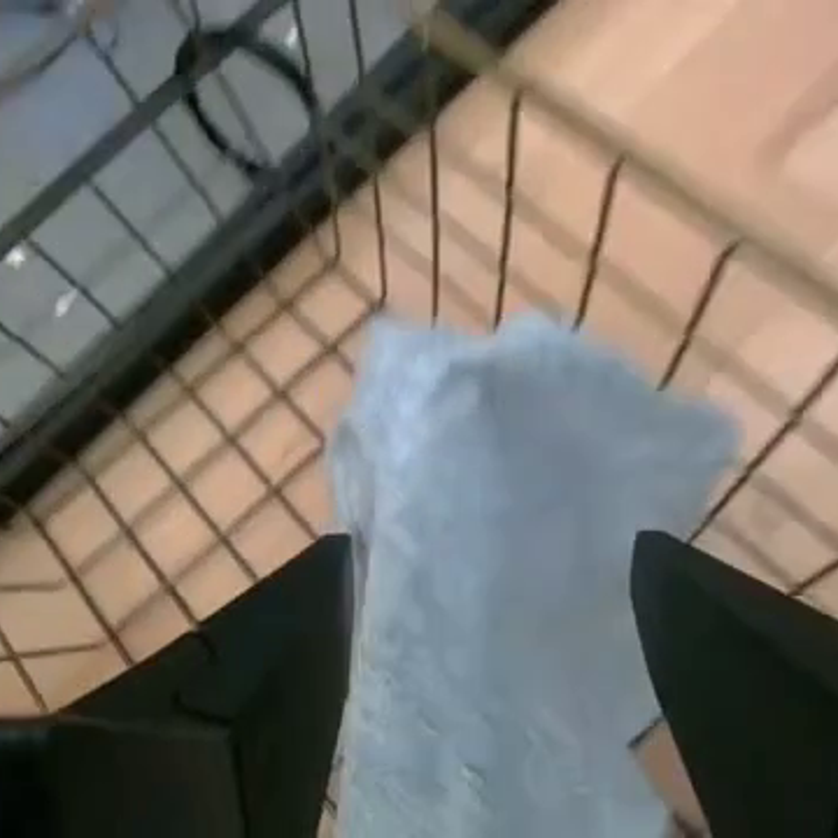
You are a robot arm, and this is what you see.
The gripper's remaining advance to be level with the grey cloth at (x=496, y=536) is 4.8 cm.
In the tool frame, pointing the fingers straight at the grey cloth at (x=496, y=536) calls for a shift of 0.7 cm to the right and 2.2 cm down.
